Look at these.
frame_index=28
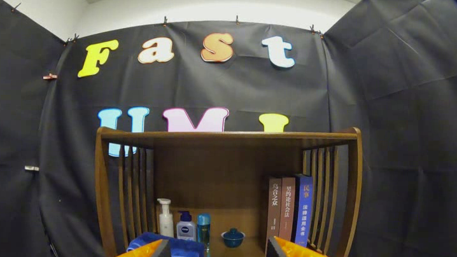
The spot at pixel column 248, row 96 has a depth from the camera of 47.8 in.
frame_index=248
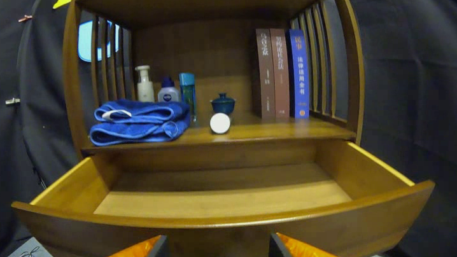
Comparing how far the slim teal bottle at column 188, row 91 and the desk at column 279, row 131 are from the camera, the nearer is the desk.
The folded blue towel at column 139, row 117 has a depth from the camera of 14.3 in.
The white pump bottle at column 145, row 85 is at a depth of 20.7 in.
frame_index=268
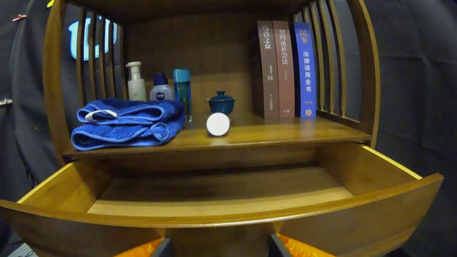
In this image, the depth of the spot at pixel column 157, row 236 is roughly 4.7 in.
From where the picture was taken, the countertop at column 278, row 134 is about 12.9 in away.
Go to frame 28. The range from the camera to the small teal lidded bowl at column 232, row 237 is 21.6 in.
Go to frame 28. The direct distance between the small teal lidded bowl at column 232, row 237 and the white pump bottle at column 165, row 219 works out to 8.6 in.
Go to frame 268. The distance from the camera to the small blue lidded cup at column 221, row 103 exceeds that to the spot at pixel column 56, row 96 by 9.3 in.
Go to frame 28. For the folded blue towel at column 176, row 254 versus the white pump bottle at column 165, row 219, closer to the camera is the folded blue towel.
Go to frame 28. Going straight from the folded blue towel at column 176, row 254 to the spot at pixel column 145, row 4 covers 84.3 in.
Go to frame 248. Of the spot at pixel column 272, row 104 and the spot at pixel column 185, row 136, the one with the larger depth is the spot at pixel column 272, row 104.
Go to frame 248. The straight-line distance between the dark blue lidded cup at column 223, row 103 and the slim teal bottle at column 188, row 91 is 3.9 in.
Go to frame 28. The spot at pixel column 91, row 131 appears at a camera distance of 41.7 in.
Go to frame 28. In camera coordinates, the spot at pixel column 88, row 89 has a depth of 44.2 in.
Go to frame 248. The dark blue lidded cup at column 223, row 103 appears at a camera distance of 21.7 in.
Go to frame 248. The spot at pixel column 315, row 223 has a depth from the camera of 5.0 in.
